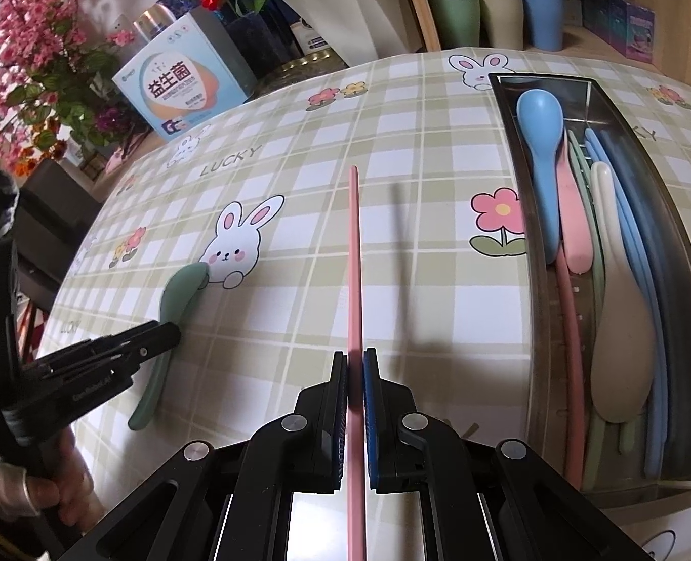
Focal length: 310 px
how far pixel column 116, row 148 from the pink chopstick at column 355, row 265
Give it in mm. Somewhere around 1173 millimetres.
Looking at this photo, what's the depth of the steel tray at column 532, row 234, in mm? Looks like 115 millimetres.
Distance between pixel column 341, row 201 and the steel tray at column 532, row 234 please
Give it in mm. Just about 142 millimetres.
